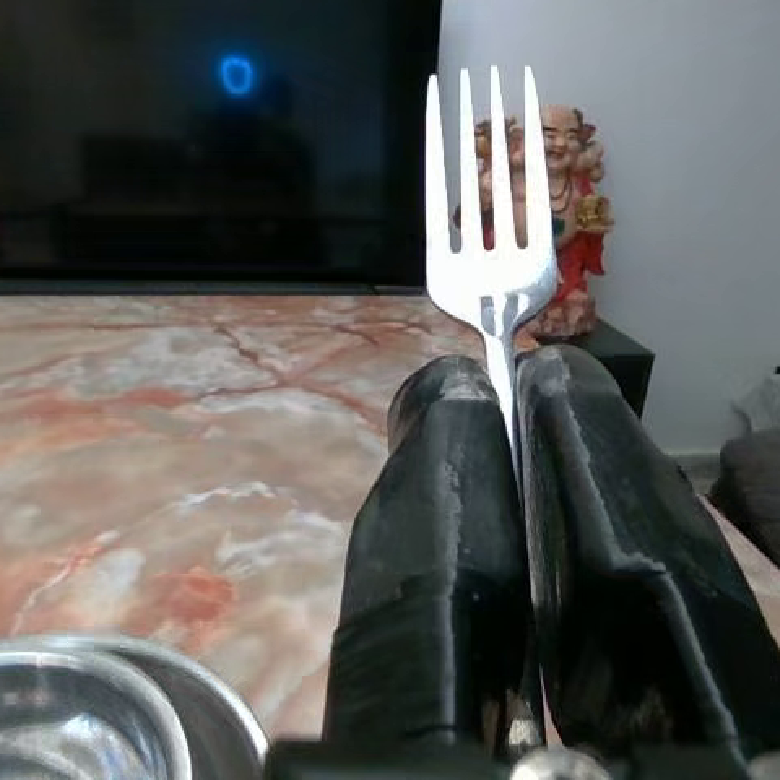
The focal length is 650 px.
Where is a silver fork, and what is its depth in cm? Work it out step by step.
Position in the image: (494, 288)
Edges: (426, 267), (556, 267)
Apparent size = 556 - 426 = 130 px
True size: about 2.3 cm
Depth = focal length * true size / apparent size = 650 * 2.3 / 130 = 11.5 cm
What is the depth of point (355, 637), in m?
0.069
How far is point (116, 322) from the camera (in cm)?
79.0
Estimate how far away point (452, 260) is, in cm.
11.7
